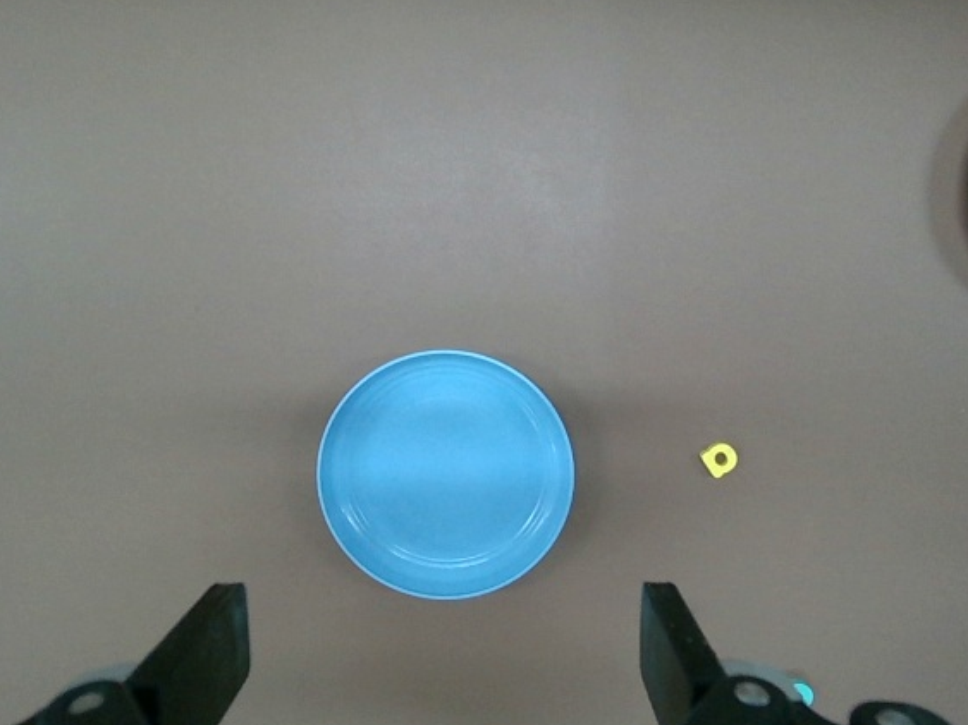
For alignment with the blue plate at (446, 463), what lateral step should the arm take? (Unit: centimeters) Number only. Count right as positive.
-2.4
How far forward, along the gripper's axis, is the blue plate at (446, 463) from the tips of the jaws? (Unit: centimeters) Number only.
36.6
